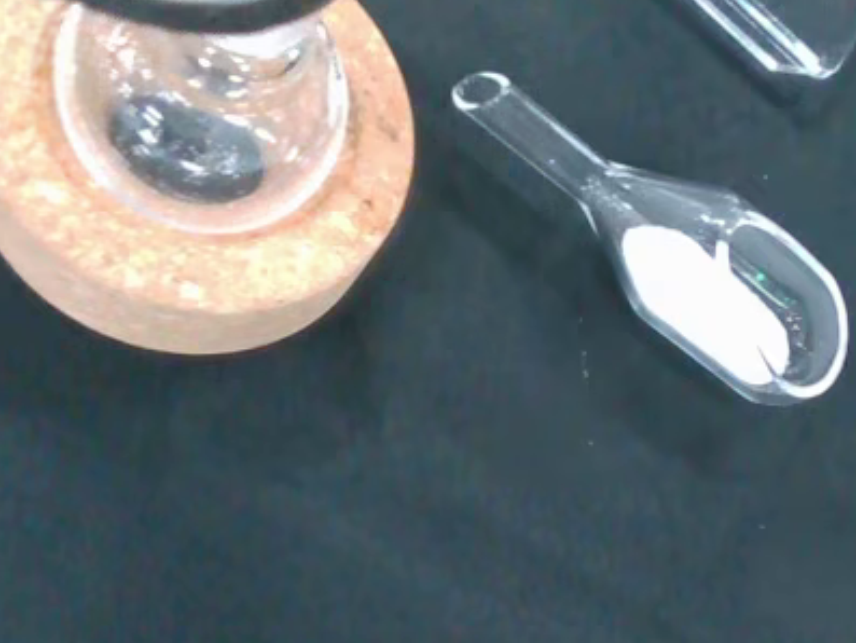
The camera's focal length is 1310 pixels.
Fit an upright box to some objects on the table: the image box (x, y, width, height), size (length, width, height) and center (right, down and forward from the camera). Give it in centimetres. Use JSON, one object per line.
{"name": "clear glass scoop", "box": [453, 73, 394, 330], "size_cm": [10.6, 3.1, 2.6], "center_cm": [5.1, -1.9, 29.5]}

